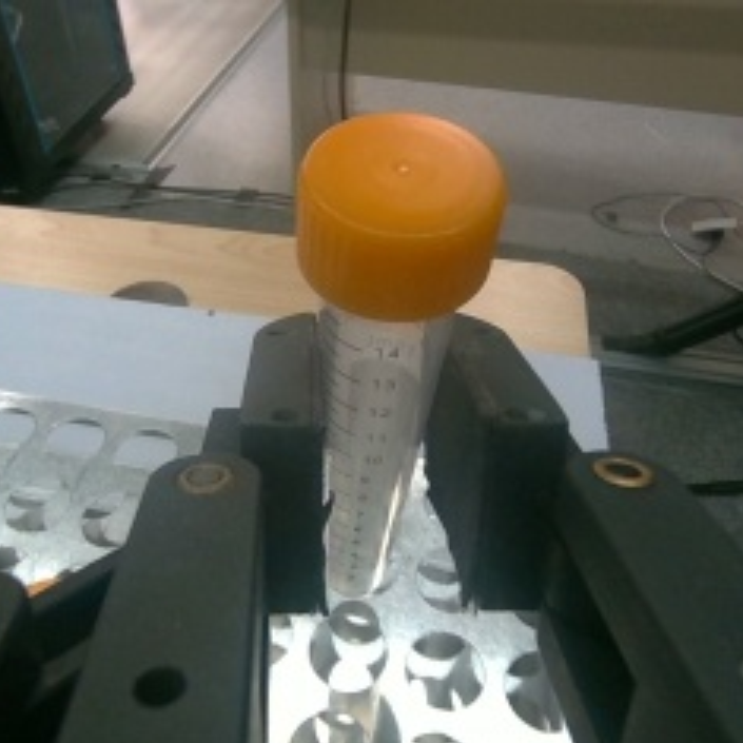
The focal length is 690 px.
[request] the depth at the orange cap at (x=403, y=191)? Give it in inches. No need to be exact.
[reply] Roughly 2 in
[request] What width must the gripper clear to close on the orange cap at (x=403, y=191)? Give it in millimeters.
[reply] Roughly 17 mm
